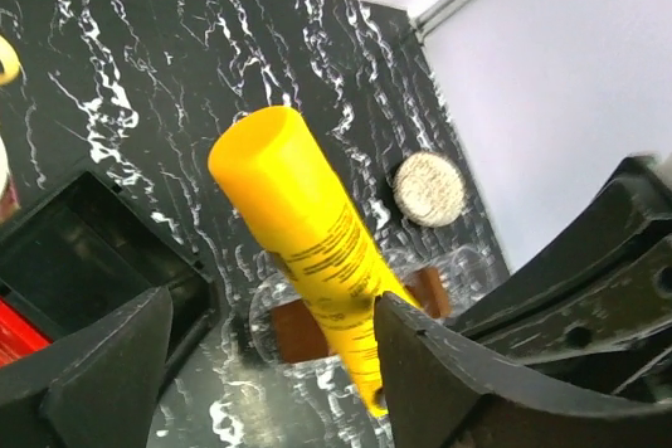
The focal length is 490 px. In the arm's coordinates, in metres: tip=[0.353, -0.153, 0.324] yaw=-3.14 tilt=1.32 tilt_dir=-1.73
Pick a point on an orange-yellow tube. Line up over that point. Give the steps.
Orange-yellow tube: pixel (267, 162)
Where the gripper would land: (56, 389)
Error right in the image: about -0.023 m, ignoring height (the point only appears right of the landing spot because of the viewpoint)
Error up in the image: about 0.023 m
Image right, in the arm's axes = (cos(yaw), sin(yaw)) = (cos(-3.14), sin(-3.14)) = (-1.000, -0.002)
Image up, in the arm's axes = (-sin(yaw), cos(yaw)) = (0.002, -1.000)
Move = error right * image right + error up * image up = -0.023 * (-1.000, -0.002) + 0.023 * (0.002, -1.000) = (0.023, -0.023) m
Goal = tip + move = (0.353, -0.153) + (0.023, -0.023) = (0.376, -0.176) m
Distance to move = sqrt(0.023^2 + (-0.023)^2) = 0.033 m
Lined up already (within 0.02 m)? 0.033 >= 0.02, so no
